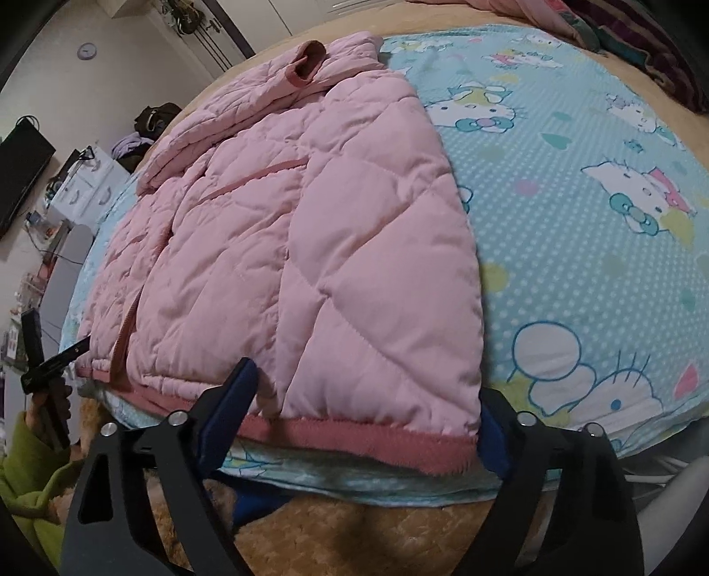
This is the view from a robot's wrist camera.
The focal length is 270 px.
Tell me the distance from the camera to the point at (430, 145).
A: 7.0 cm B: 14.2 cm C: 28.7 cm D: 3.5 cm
B
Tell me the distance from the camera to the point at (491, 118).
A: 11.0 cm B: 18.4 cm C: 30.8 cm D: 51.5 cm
B
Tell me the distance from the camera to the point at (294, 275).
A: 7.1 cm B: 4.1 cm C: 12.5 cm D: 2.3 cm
C
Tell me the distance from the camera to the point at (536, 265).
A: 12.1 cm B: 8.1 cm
A
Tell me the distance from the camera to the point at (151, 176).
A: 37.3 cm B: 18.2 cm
A
